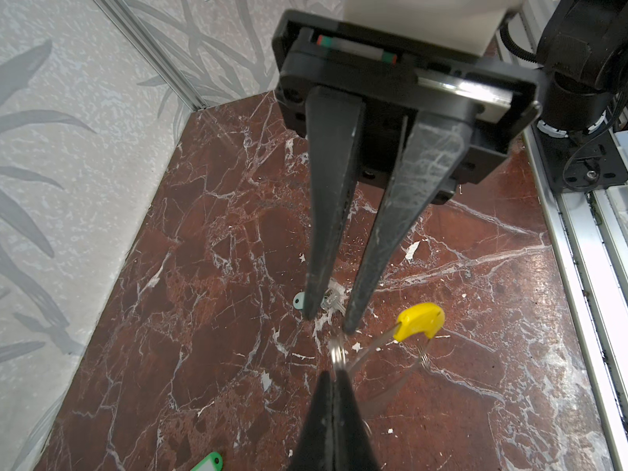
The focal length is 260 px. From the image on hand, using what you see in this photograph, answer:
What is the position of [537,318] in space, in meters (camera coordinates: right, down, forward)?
(0.230, 0.080, 0.254)

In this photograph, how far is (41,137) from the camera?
0.499 m

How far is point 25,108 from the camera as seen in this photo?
1.590 ft

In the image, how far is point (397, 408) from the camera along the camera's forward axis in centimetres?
27.2

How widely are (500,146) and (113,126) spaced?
73.0cm

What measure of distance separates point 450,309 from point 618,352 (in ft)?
0.472

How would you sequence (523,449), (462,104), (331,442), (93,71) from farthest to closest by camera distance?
1. (93,71)
2. (523,449)
3. (462,104)
4. (331,442)

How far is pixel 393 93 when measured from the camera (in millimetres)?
93

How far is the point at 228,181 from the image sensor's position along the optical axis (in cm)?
54.6

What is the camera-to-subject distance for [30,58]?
1.617ft

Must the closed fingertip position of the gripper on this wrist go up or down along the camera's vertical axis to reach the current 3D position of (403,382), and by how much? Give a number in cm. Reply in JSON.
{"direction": "down", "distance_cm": 9.9}

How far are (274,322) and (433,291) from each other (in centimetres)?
21.3

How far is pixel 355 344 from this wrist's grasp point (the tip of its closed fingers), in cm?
23.8

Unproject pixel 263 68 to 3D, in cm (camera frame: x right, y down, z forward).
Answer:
(-12.3, -39.4, 67.8)

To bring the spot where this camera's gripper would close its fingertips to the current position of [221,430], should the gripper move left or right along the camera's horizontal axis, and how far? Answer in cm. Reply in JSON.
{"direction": "left", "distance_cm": 12.0}

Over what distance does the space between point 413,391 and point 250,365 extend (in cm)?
20.8

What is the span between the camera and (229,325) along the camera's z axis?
40.1 cm

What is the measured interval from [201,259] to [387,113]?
0.453 meters

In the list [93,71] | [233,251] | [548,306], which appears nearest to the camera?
[548,306]

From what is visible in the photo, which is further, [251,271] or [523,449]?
[251,271]

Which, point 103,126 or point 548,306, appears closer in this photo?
point 548,306

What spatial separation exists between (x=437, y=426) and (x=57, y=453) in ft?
1.782

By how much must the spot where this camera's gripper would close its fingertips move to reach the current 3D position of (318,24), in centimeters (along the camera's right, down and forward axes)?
(-0.5, -12.6, 0.7)

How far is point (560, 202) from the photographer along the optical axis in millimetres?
292

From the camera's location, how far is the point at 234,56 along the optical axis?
0.665 meters

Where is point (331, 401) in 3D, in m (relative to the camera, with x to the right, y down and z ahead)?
(0.005, 0.045, 0.076)

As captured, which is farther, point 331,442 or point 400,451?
point 400,451
